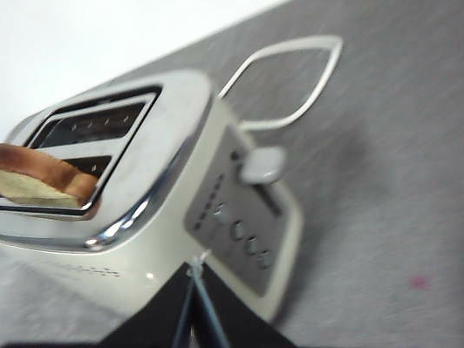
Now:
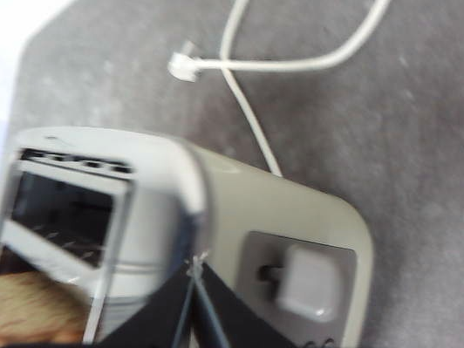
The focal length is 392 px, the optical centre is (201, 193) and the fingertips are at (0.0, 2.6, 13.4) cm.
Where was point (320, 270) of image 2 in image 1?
[271, 153]
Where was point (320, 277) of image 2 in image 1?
[271, 157]
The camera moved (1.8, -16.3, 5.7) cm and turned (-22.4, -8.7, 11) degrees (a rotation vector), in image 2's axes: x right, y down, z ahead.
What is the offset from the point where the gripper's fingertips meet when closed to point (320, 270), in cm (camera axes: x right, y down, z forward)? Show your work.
Same point in image 1: (271, 153)
Lens distortion: small
With the camera's turn undone = (271, 153) rotated by (22.4, 8.7, -11) degrees = (322, -45)
Shift in y = -45 - 270 = -315 px
Pixels from centre = -45 - 193 = -238 px
Depth = (focal length * move down - pixels from centre * move ahead) / shift = (392 * (-16.3) - (-238) * 5.7) / (-315) = (-6389.6 - (-1356.6)) / (-315) = -5033 / (-315) = 16.0 cm
Right of the camera = (x - centre x) * depth / focal length = (320 - 201) * 16.0 / 392 = 4.9 cm
Down from the camera = (y - centre y) * depth / focal length = (270 - 193) * 16.0 / 392 = 3.1 cm
Offset = (right, down, depth) - fingertips = (4.9, 3.1, 16.0) - (0.0, 2.6, 13.4) = (4.9, 0.5, 2.6) cm
Between the fingers? no
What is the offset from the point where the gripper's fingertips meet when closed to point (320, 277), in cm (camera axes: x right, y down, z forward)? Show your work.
Same point in image 1: (271, 157)
Lens distortion: small
With the camera's turn undone = (271, 157) rotated by (22.4, 8.7, -11) degrees = (323, -40)
Shift in y = -40 - 277 = -317 px
Pixels from centre = -40 - 193 = -233 px
Depth = (focal length * move down - pixels from centre * move ahead) / shift = (392 * (-16.3) - (-233) * 5.7) / (-317) = (-6389.6 - (-1328.1)) / (-317) = -5061.5 / (-317) = 16.0 cm
Right of the camera = (x - centre x) * depth / focal length = (320 - 201) * 16.0 / 392 = 4.9 cm
Down from the camera = (y - centre y) * depth / focal length = (277 - 193) * 16.0 / 392 = 3.4 cm
Offset = (right, down, depth) - fingertips = (4.9, 3.4, 16.0) - (0.0, 2.6, 13.4) = (4.9, 0.8, 2.6) cm
Between the fingers? no
